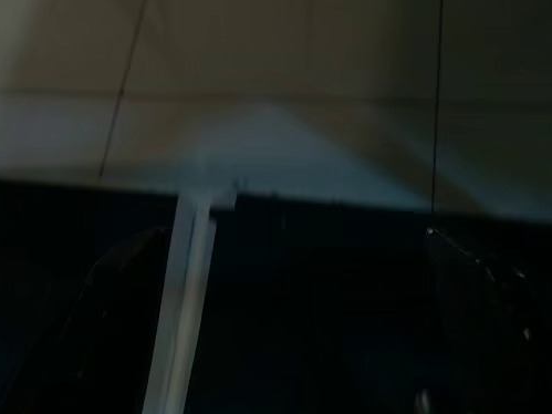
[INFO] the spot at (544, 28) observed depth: 0.766 metres
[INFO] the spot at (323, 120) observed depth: 0.775 metres
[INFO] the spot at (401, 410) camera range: 0.622 metres
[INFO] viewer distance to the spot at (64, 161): 0.827 metres
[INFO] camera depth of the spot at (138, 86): 0.838 metres
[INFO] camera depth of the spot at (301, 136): 0.772 metres
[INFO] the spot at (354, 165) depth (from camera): 0.749 metres
